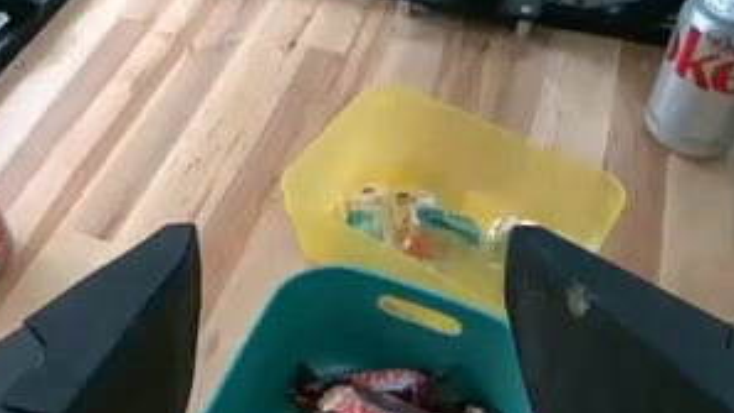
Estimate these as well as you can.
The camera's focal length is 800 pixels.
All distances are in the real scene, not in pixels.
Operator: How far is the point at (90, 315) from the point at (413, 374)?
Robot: 38.7 centimeters
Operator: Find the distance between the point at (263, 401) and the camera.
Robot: 43.7 centimeters
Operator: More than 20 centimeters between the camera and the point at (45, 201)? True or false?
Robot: True
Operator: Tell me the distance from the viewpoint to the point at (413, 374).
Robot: 45.1 centimeters
